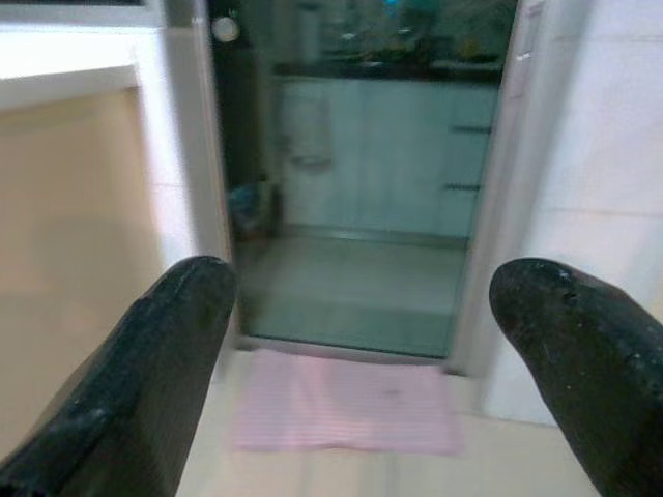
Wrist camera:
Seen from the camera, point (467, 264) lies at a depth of 97 centimeters.
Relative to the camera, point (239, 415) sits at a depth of 105 centimeters.
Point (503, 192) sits 86 centimeters from the camera.
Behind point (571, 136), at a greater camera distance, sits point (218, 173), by 24 centimeters.
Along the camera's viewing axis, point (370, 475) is 94 centimeters out.
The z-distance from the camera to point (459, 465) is 99 centimeters.
